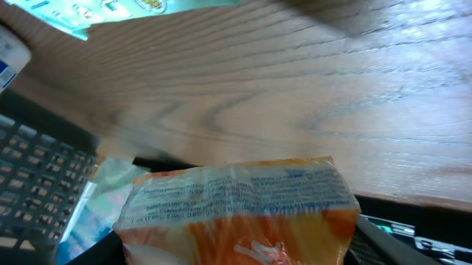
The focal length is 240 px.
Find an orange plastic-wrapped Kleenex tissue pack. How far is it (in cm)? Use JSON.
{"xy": [264, 212], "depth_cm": 6.6}
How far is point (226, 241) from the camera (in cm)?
6.5
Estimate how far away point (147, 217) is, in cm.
6.8
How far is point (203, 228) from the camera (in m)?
0.07
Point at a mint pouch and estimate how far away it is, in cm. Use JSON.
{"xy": [71, 15], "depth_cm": 11.0}
